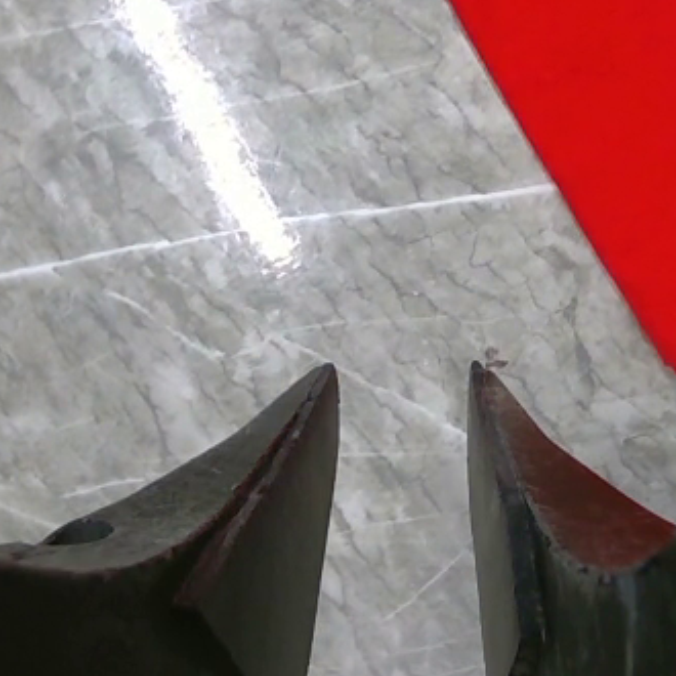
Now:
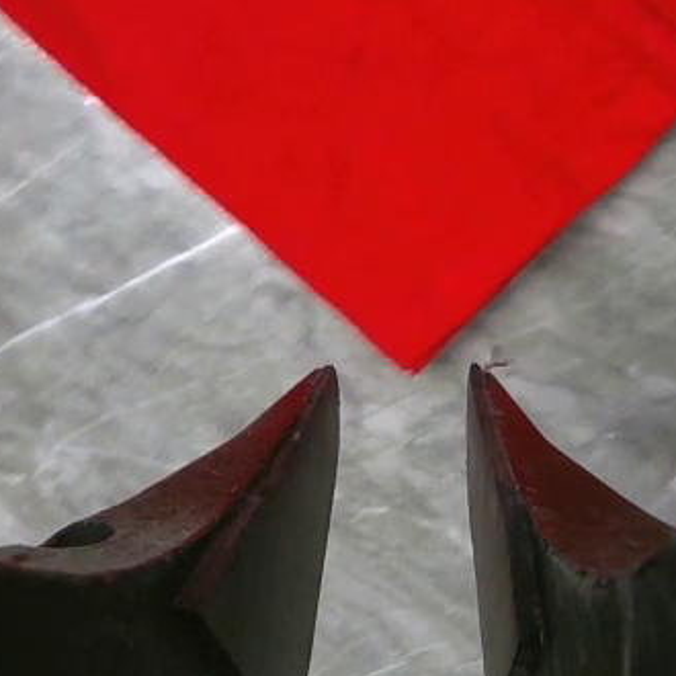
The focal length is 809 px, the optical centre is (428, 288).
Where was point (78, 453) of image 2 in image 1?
[290, 349]
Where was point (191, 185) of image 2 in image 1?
[514, 136]
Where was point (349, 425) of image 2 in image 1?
[575, 404]
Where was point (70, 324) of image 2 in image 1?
[337, 225]
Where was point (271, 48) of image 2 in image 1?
[646, 41]
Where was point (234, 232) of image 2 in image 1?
[541, 191]
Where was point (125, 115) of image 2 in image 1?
[486, 58]
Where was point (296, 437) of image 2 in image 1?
on the gripper
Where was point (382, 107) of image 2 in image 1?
out of view
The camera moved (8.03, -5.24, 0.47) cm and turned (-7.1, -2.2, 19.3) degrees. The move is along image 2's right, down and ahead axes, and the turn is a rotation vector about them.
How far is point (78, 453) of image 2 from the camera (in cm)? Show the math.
In image 1: (290, 349)
Lens distortion: small
With the camera's turn undone = (290, 349) rotated by (7.1, 2.2, -19.3) degrees = (333, 287)
Shift in x = 333 - 78 = 255 px
Pixels from centre = 333 - 428 = -95 px
Depth = (focal length · move right - pixels from centre · move ahead) / shift = (809 · 8.03 - (-95) · 0.47) / 255 = (6496.27 - (-44.65)) / 255 = 6540.92 / 255 = 25.7 cm
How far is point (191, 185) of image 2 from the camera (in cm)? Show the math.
In image 1: (514, 136)
Lens distortion: small
With the camera's turn undone = (514, 136) rotated by (7.1, 2.2, -19.3) degrees = (474, 4)
Shift in x = 474 - 191 = 283 px
Pixels from centre = 474 - 428 = 46 px
Depth = (focal length · move right - pixels from centre · move ahead) / shift = (809 · 8.03 - 46 · 0.47) / 283 = (6496.27 - 21.62) / 283 = 6474.65 / 283 = 22.9 cm
